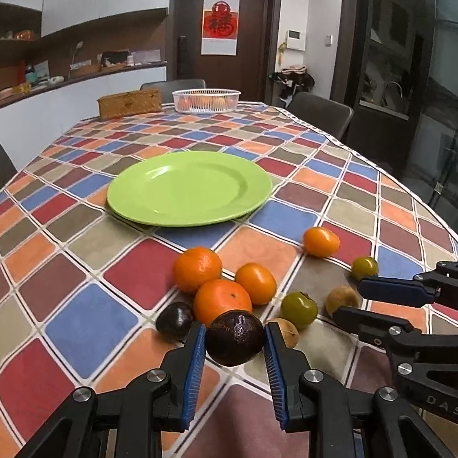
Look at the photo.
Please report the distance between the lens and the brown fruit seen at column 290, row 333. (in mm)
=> Approximately 159 mm.
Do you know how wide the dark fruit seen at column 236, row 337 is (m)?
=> Maybe 0.030 m.
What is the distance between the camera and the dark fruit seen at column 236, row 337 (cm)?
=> Somewhere near 11.1 cm.
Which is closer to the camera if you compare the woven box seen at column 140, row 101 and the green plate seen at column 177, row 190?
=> Should be the green plate.
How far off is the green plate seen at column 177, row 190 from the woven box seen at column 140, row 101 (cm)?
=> About 73.8 cm.
